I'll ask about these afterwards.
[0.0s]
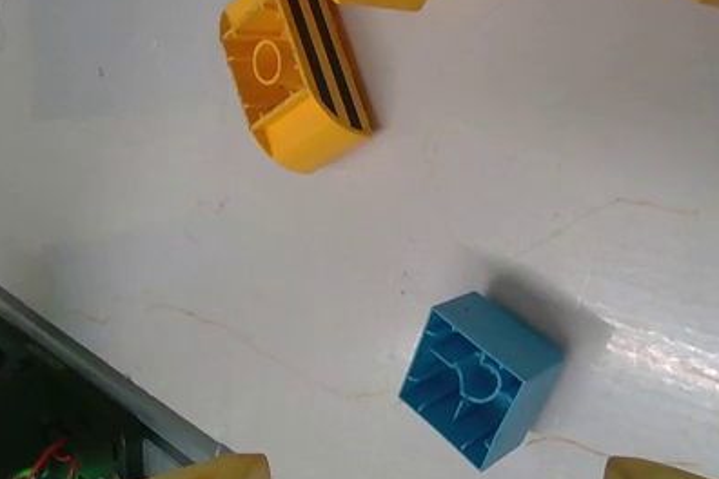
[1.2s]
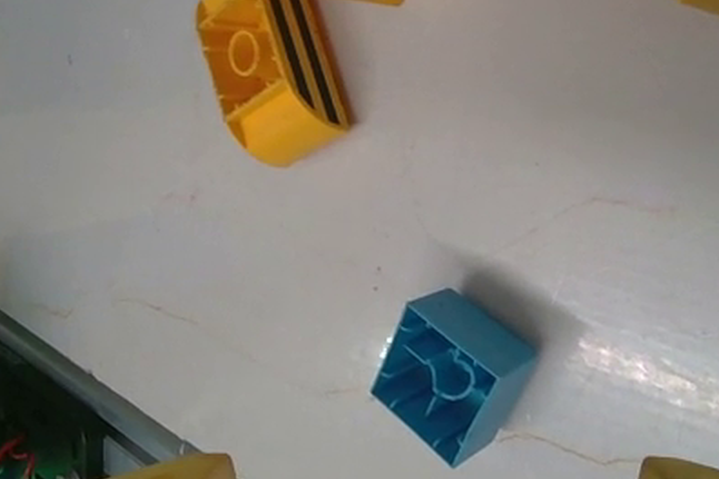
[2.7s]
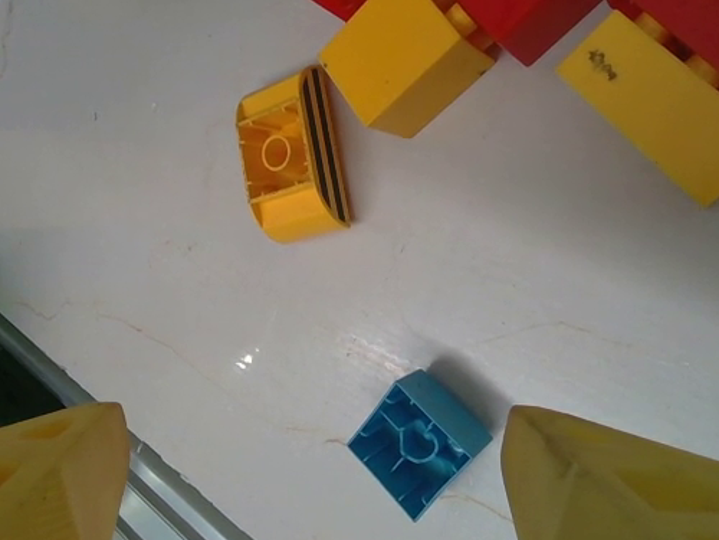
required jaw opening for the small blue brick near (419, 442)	3.7 cm
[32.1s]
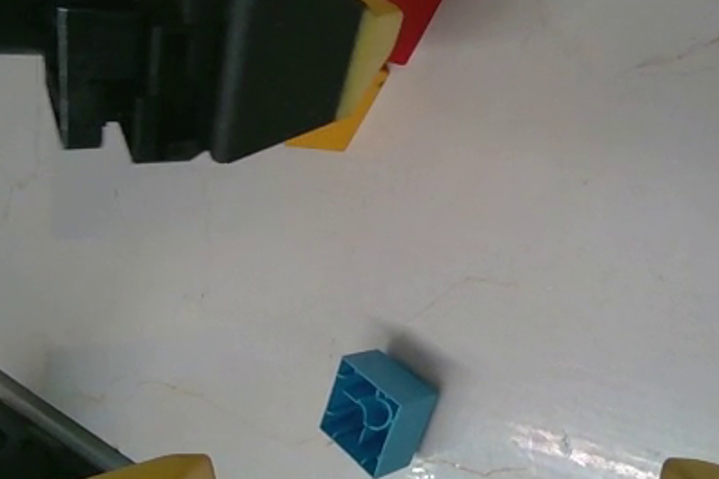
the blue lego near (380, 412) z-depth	26.2 cm
